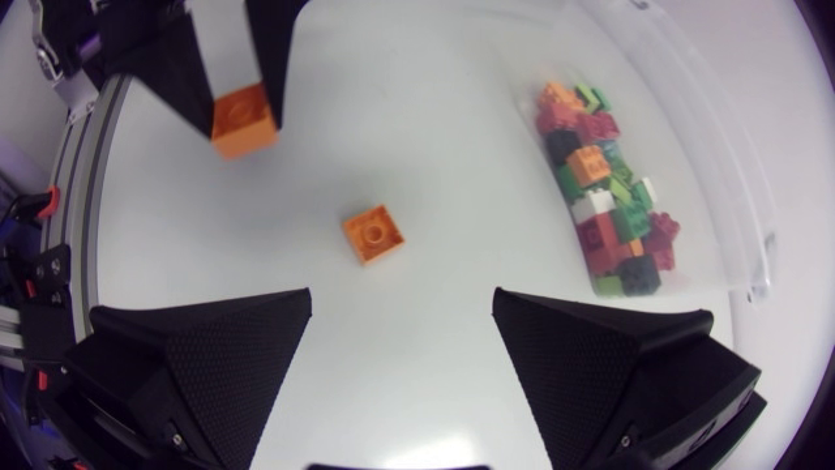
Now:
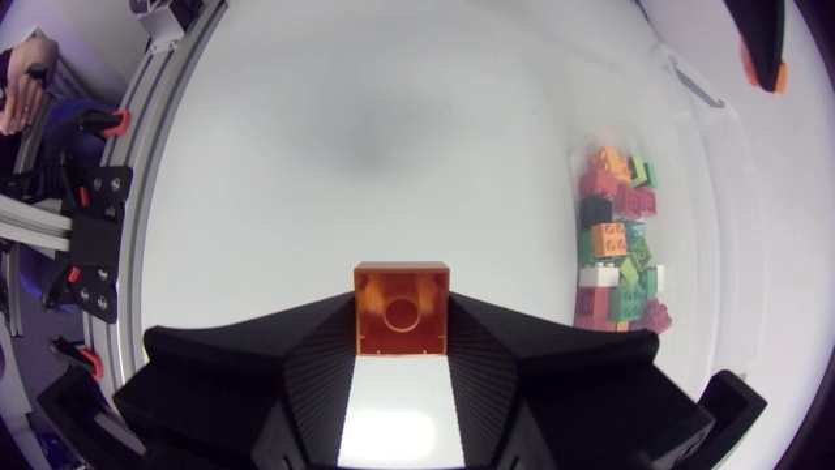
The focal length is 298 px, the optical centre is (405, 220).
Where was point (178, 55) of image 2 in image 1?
[96, 117]
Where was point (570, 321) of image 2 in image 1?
[582, 261]
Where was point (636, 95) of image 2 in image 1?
[557, 38]
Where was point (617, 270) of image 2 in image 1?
[609, 193]
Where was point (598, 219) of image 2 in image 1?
[570, 150]
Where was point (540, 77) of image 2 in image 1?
[462, 42]
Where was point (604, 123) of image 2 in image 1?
[538, 67]
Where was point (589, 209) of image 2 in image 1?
[556, 144]
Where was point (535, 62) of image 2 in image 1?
[452, 30]
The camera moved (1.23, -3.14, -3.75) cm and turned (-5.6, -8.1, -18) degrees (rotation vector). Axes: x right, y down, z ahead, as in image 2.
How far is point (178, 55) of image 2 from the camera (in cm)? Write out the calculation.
Same point in image 1: (96, 117)
Lens distortion: too large to triangulate
Depth ≈ 23.4 cm
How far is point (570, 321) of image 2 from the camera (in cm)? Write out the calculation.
Same point in image 1: (582, 261)
Lens distortion: too large to triangulate
Depth ≈ 26.3 cm
